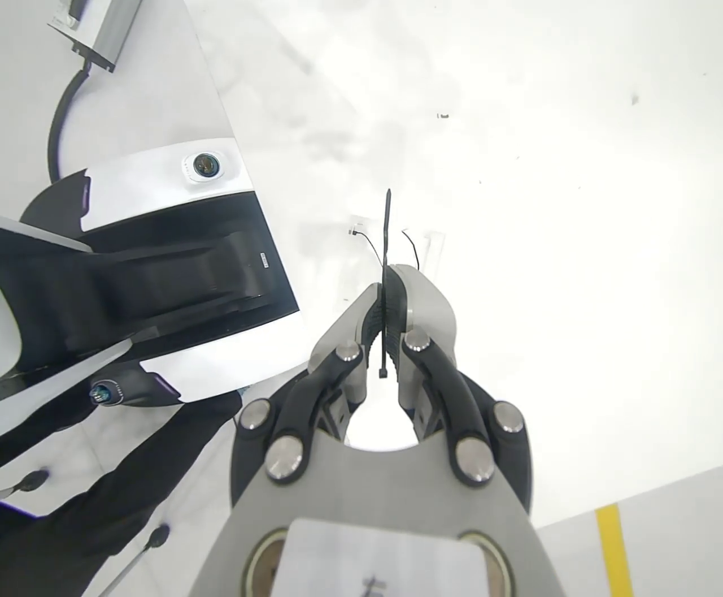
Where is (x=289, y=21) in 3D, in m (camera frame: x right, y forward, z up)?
(-0.090, 0.241, 0.247)

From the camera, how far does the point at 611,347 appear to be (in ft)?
0.981

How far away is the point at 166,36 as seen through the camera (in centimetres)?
80.0

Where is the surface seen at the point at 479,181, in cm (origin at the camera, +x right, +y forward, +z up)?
(10.3, 26.9, 10.5)

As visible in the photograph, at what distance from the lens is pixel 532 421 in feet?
1.011

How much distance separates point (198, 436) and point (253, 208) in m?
0.635

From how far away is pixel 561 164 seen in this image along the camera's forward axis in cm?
27.0

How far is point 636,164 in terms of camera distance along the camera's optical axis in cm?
27.4

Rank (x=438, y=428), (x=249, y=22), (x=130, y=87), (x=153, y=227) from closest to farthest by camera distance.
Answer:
(x=438, y=428) → (x=249, y=22) → (x=153, y=227) → (x=130, y=87)

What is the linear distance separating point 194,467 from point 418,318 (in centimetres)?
137.2

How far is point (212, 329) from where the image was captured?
0.597 m

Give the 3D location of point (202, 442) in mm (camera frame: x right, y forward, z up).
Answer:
(-504, 702, -457)

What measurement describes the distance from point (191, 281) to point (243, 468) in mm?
664

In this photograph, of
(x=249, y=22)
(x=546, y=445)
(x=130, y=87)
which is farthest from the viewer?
(x=130, y=87)

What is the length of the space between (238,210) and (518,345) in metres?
0.638

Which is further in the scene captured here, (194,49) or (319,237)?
(194,49)

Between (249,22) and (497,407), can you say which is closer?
(497,407)

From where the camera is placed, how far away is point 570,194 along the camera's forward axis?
275mm

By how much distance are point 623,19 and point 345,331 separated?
417 millimetres

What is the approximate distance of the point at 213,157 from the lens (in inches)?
20.87

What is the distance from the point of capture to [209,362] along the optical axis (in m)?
0.591

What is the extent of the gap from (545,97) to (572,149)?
0.061 metres

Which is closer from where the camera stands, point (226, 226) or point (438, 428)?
point (438, 428)
